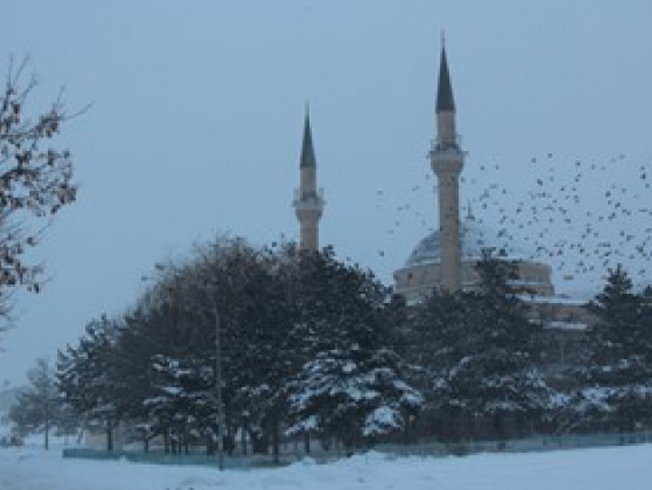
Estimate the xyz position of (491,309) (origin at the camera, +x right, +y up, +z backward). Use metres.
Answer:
(7.76, -3.00, -46.82)

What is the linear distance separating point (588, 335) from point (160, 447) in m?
35.9

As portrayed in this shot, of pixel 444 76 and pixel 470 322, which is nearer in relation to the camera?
pixel 470 322

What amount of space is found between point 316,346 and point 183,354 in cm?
983

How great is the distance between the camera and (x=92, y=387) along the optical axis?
6601 cm

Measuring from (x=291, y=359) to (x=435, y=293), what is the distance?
13387mm

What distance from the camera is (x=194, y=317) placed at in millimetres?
52261

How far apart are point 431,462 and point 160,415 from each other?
22989 mm

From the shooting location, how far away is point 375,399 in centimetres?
4069

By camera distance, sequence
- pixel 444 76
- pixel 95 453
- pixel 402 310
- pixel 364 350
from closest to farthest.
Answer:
pixel 364 350 → pixel 402 310 → pixel 95 453 → pixel 444 76

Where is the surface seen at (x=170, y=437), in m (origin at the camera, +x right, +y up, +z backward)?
(-9.67, -11.91, -62.01)

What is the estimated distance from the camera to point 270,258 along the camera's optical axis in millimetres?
62882

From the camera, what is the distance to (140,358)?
5543 cm

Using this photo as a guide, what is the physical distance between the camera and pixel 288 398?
44.0m

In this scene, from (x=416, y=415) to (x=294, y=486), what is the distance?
708 inches

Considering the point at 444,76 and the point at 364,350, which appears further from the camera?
the point at 444,76

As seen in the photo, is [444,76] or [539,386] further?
[444,76]

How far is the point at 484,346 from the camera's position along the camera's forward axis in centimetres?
4671

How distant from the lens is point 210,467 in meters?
40.1

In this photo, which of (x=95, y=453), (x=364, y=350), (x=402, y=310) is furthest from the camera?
(x=95, y=453)

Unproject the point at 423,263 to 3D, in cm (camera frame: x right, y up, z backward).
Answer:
(774, -149, -7947)

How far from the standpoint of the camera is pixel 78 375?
72.5 m

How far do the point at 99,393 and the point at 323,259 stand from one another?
24978 mm
